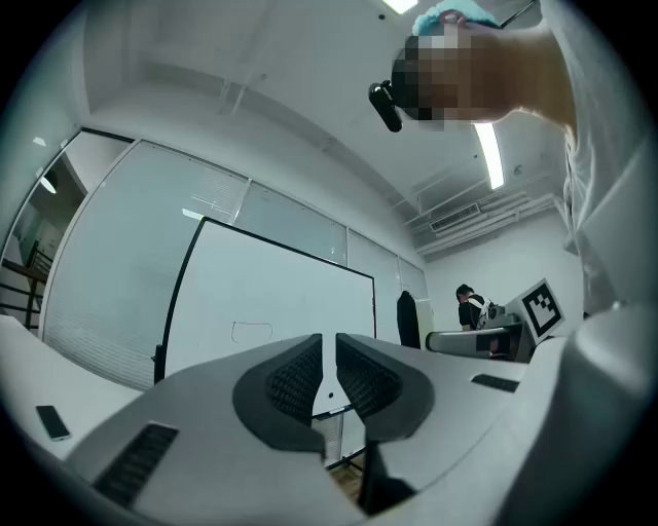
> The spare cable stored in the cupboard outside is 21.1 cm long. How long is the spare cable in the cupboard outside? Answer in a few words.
21.1 cm
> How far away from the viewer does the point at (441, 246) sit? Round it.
about 2.7 meters
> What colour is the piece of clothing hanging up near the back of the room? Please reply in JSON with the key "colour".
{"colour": "black"}
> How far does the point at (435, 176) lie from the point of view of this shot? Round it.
about 2.0 meters
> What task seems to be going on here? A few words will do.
Unclear; the gripper is empty above a desk
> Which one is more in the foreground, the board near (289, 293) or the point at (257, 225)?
the board near (289, 293)
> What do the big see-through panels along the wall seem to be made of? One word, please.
Glass
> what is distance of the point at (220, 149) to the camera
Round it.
about 1.0 meters
